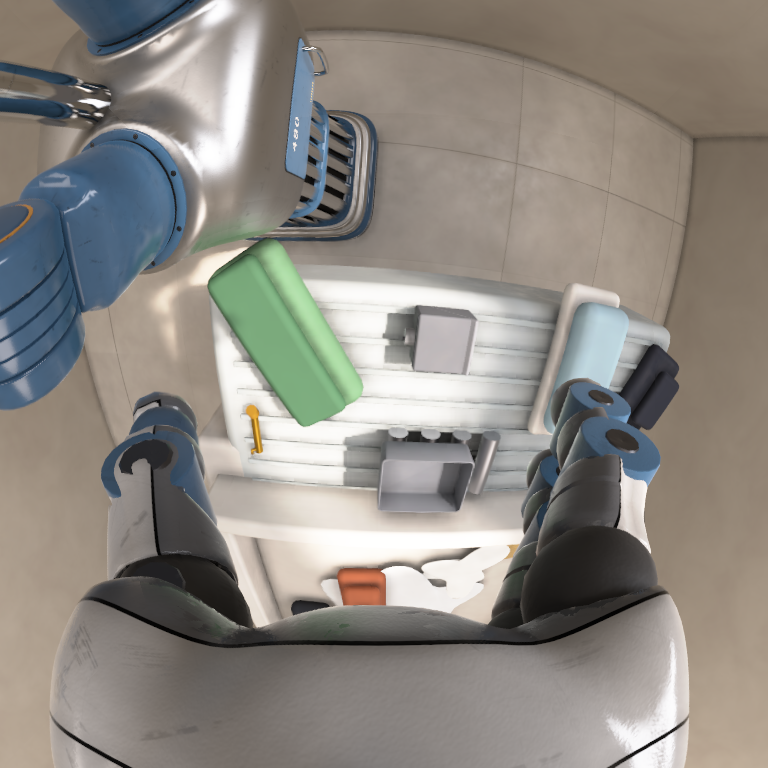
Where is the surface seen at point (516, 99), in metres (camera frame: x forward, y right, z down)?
(0.942, 0.510, -1.095)

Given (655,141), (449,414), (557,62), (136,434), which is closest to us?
(136,434)

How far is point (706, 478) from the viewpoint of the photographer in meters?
1.02

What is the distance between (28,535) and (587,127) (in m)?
3.03

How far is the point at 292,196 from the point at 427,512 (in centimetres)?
60.6

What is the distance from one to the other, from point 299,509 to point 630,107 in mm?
1949

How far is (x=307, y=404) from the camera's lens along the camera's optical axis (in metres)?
0.52

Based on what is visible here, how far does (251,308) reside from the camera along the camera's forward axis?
45.1 centimetres

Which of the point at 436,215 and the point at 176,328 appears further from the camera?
the point at 176,328

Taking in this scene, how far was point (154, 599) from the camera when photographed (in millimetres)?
33

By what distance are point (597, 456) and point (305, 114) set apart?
492 mm

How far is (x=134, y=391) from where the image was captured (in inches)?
58.64

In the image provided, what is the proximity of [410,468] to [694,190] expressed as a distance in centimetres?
187.9

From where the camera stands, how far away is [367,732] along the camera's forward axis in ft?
0.06

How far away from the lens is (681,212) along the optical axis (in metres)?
1.10

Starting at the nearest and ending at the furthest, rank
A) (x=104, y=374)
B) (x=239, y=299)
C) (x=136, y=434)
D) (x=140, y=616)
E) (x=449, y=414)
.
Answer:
(x=140, y=616) < (x=136, y=434) < (x=239, y=299) < (x=449, y=414) < (x=104, y=374)

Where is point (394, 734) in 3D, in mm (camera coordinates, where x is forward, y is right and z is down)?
(18, 1, 30)

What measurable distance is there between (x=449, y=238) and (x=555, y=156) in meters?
0.58

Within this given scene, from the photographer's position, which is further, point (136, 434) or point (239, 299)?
point (239, 299)

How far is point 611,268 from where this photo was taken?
4.122ft

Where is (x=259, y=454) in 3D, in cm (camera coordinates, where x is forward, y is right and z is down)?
(66.8, -25.5, 14.5)

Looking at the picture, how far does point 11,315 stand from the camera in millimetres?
108

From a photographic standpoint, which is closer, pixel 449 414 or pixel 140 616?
pixel 140 616
